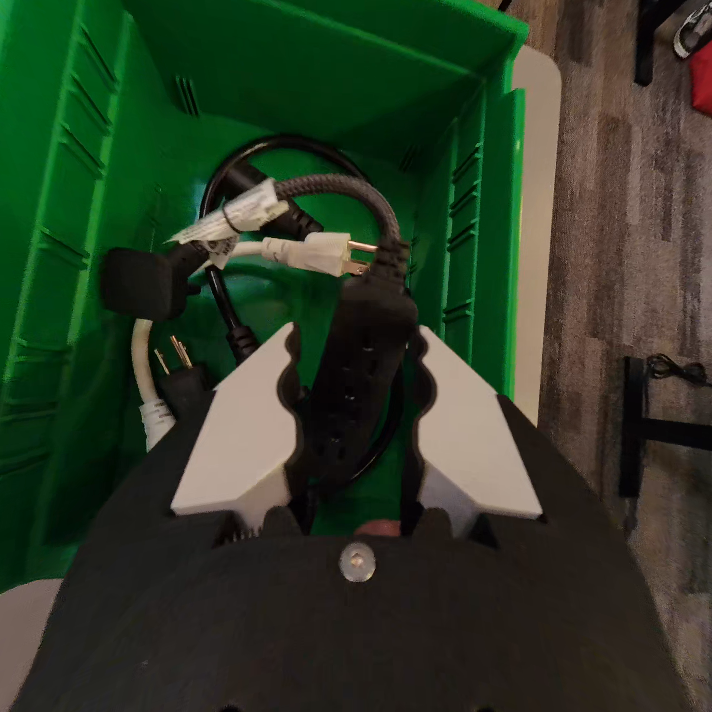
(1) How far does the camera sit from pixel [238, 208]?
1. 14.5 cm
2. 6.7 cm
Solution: 1. 14.5 cm
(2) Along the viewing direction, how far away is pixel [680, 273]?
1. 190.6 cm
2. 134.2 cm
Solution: 2. 134.2 cm
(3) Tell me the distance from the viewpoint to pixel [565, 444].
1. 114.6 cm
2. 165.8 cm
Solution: 1. 114.6 cm
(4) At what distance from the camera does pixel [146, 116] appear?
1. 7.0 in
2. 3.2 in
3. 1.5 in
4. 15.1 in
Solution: 1. 7.0 in
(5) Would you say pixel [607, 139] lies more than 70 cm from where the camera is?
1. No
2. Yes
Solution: 2. Yes
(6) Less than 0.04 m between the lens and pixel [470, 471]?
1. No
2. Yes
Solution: 1. No
